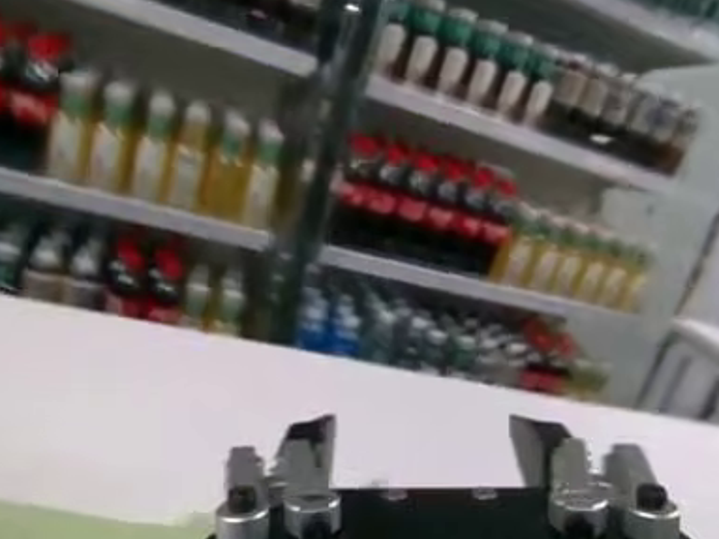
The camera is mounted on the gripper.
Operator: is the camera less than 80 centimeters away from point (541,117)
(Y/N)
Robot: N.
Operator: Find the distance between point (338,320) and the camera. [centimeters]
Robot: 142.0 centimeters.
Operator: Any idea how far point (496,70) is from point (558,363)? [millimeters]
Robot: 732 millimeters.
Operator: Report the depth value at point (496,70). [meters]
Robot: 1.352 meters.
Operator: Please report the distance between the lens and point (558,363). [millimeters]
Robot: 1550 millimeters.
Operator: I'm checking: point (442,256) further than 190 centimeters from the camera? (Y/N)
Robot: N.
